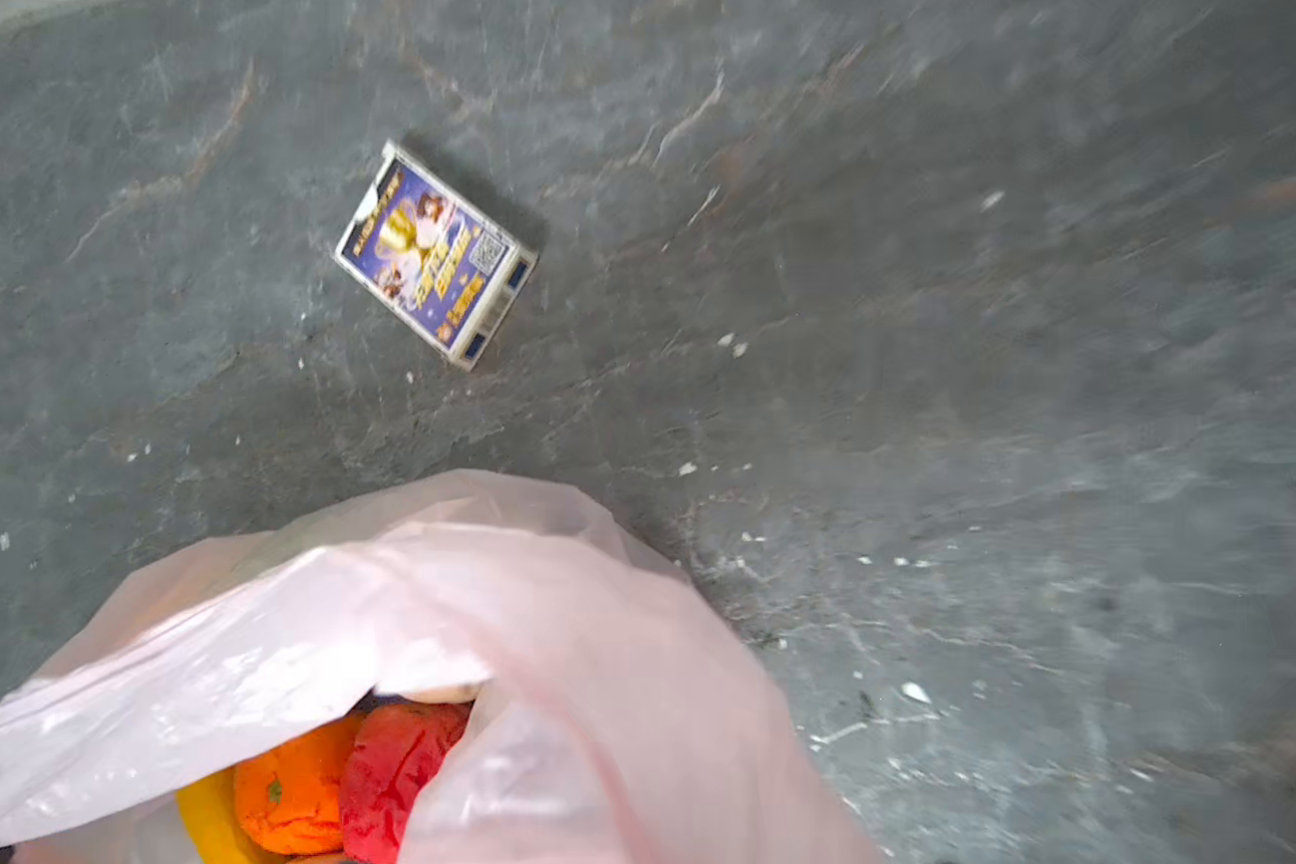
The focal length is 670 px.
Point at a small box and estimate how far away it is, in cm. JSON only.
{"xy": [424, 250], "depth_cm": 31.6}
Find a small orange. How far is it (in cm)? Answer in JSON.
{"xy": [284, 823], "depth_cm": 30.2}
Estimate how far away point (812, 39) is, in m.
0.278
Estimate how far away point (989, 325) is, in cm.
25.3
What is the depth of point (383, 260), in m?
0.324
